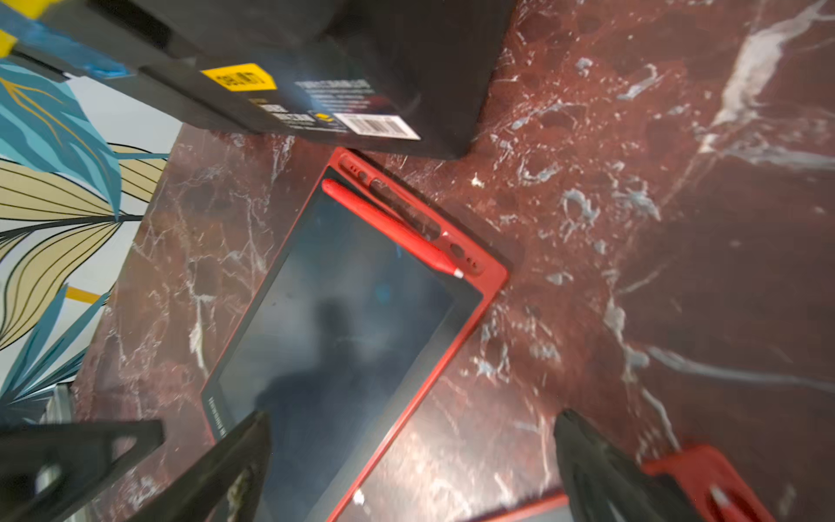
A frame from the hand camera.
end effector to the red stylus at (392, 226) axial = 9.2 cm
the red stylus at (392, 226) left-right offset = left: 1.1 cm
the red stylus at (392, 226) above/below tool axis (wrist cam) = up: 2.9 cm
